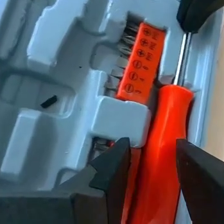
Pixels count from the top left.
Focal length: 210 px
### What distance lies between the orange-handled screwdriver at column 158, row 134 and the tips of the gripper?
0.008 m

